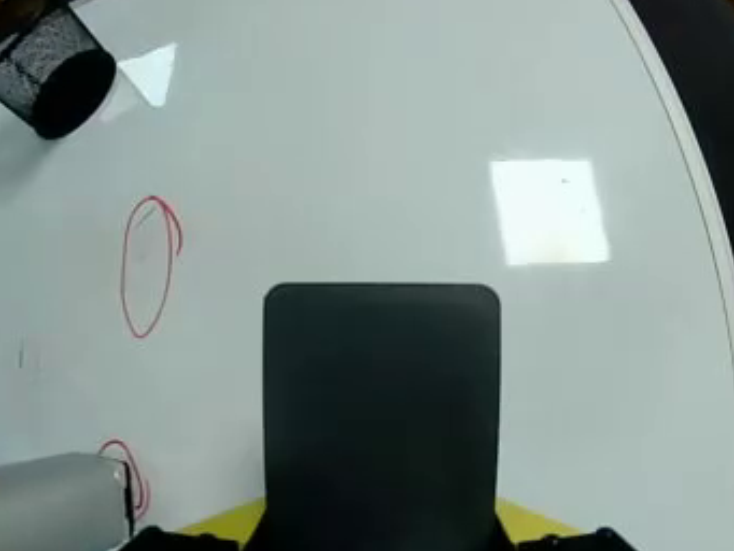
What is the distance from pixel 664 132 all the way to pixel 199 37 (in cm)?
31.9

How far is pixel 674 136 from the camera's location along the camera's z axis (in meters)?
0.234

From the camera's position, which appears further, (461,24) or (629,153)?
(461,24)

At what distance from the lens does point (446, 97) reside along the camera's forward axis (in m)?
0.248

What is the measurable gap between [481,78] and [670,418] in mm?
221

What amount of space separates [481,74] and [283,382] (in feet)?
0.762

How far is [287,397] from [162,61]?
290mm

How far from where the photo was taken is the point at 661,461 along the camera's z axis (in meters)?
0.187

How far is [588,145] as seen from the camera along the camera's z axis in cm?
23.5

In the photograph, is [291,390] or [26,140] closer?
[291,390]

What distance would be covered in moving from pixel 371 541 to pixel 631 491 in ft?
0.582

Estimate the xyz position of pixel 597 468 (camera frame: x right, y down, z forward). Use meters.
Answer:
(0.116, 0.093, 0.191)

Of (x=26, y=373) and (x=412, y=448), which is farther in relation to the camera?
(x=26, y=373)

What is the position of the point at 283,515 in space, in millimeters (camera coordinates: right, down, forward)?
(-18, 51, 87)

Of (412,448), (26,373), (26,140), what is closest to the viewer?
(412,448)

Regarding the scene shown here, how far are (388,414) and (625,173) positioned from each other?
22.0cm

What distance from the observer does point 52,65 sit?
22.6 cm

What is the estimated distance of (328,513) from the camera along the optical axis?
86 millimetres

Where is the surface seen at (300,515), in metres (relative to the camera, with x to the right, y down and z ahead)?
(-0.015, 0.051, 0.086)

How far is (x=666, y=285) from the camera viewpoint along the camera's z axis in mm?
211

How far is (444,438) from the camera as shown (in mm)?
90

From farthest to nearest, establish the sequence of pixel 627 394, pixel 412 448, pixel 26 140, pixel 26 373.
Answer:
pixel 26 140 > pixel 26 373 > pixel 627 394 > pixel 412 448

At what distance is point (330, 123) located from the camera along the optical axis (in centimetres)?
24.8
